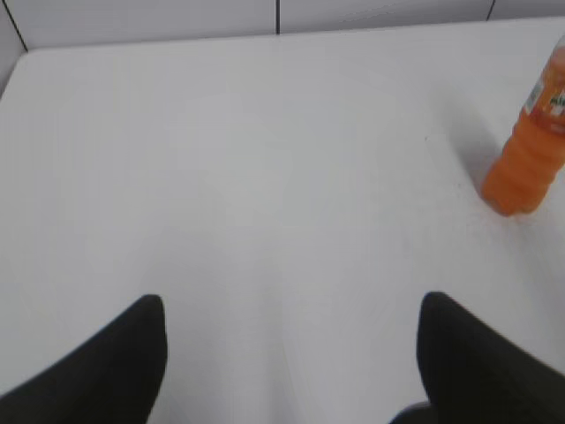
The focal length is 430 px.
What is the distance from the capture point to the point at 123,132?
56.0cm

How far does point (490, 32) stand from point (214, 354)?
67.7cm

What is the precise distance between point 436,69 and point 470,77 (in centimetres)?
4.9

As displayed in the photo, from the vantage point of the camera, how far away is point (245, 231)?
0.460 meters

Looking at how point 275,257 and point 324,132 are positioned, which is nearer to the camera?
point 275,257

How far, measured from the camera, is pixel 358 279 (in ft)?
1.387

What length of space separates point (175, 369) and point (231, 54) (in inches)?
19.08

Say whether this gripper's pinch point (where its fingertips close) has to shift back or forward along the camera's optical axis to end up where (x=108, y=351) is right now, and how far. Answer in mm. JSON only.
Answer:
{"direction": "back", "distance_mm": 31}

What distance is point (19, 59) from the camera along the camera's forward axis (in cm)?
66.9

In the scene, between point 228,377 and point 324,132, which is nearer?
point 228,377

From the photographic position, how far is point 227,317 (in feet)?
1.303

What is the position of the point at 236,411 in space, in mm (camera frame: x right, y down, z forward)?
(-37, 169, 345)

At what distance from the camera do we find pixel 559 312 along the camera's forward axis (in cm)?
40.2

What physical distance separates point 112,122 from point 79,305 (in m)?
0.263

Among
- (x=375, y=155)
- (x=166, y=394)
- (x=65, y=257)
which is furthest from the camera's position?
(x=375, y=155)

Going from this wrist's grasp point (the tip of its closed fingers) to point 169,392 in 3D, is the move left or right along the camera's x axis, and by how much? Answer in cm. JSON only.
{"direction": "left", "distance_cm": 9.5}

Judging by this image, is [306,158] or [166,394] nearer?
[166,394]

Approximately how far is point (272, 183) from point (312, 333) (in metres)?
0.185

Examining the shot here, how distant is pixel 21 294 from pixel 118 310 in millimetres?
96

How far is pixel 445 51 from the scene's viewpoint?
690mm

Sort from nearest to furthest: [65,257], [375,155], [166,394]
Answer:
1. [166,394]
2. [65,257]
3. [375,155]

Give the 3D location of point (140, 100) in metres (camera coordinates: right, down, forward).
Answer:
(-0.197, -0.135, 0.605)

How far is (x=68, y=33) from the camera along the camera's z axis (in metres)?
0.678

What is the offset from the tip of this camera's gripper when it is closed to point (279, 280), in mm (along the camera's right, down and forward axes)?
(-6, 45, 302)

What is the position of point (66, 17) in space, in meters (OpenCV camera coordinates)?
(-0.325, -0.271, 0.659)

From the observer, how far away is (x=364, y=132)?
0.562 metres

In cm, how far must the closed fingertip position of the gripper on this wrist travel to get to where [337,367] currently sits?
27.5
